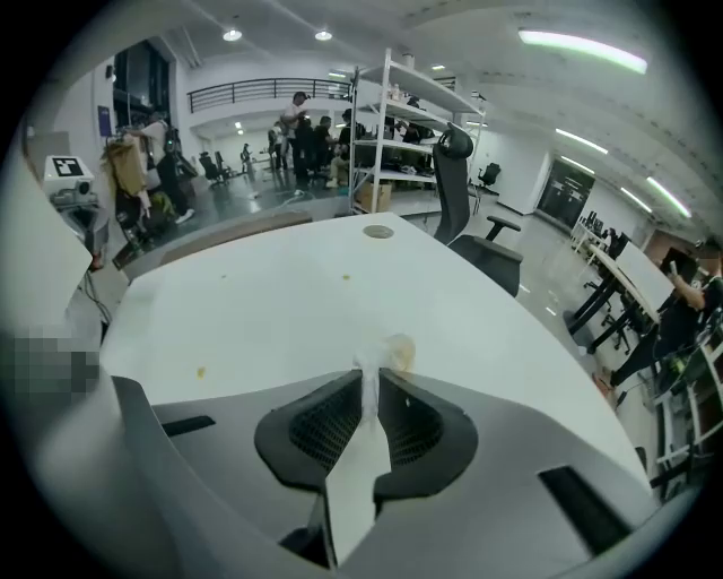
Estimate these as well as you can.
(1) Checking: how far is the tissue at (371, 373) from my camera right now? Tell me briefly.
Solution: The distance between the lens and the tissue at (371, 373) is 10.8 cm.
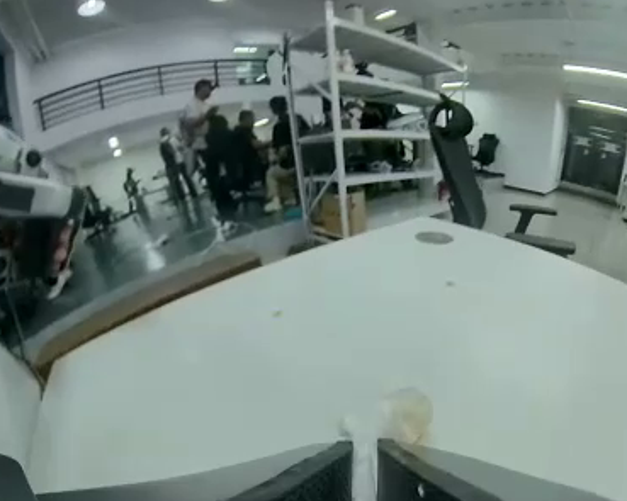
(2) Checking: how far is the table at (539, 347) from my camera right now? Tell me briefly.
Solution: The distance between the lens and the table at (539, 347) is 13.7 cm.
